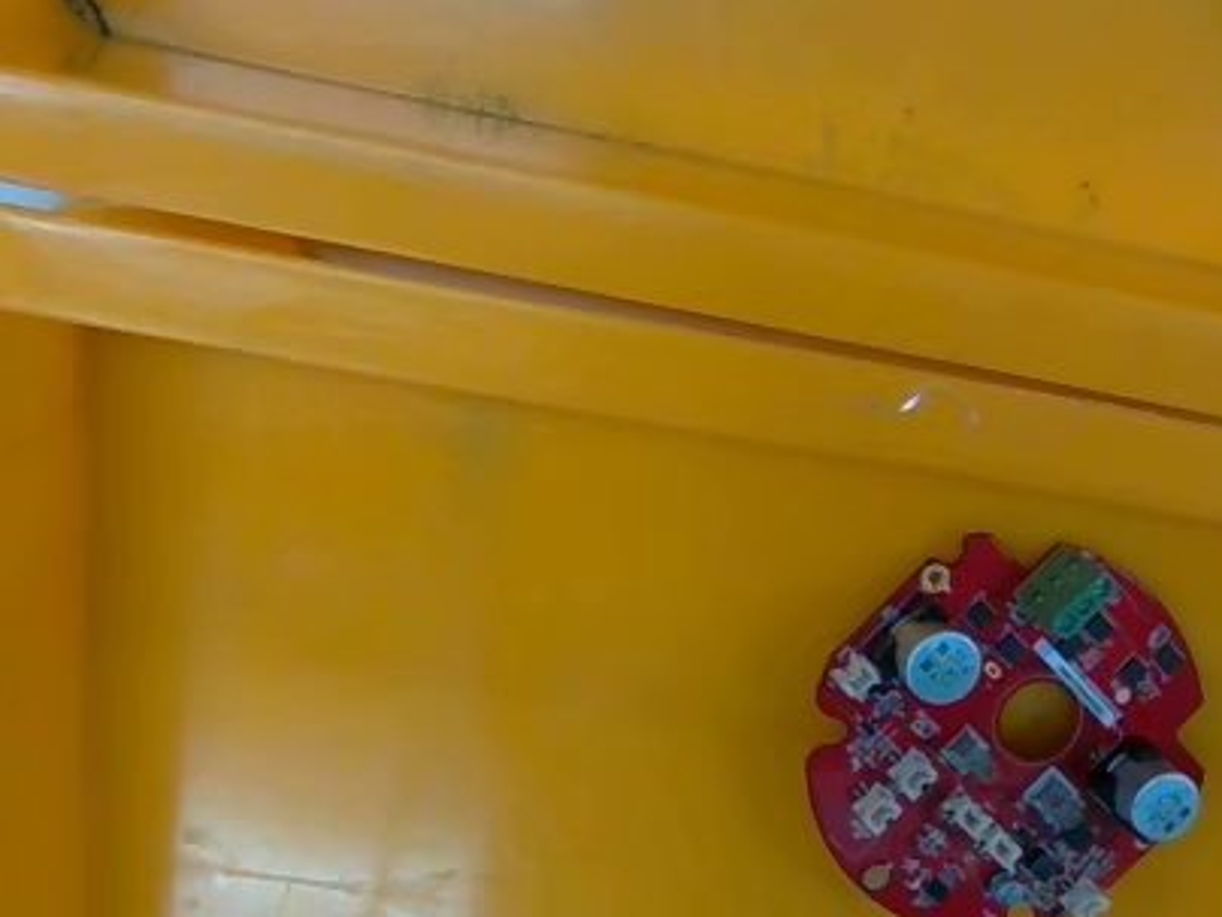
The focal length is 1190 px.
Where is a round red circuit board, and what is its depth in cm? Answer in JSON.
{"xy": [921, 791], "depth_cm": 26.0}
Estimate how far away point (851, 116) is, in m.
0.23
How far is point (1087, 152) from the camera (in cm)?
23.0
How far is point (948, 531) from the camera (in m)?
0.26
